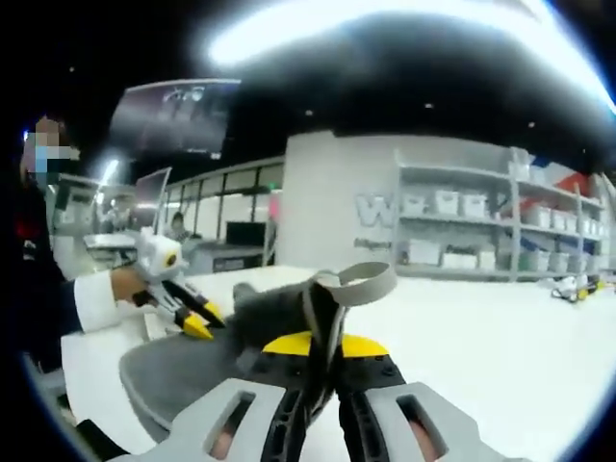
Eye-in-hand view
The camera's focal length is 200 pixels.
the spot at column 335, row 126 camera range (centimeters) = 284.3
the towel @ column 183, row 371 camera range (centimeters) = 14.9
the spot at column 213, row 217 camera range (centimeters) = 437.4
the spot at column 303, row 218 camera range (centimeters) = 297.6
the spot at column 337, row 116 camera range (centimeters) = 269.7
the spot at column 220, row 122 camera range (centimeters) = 56.7
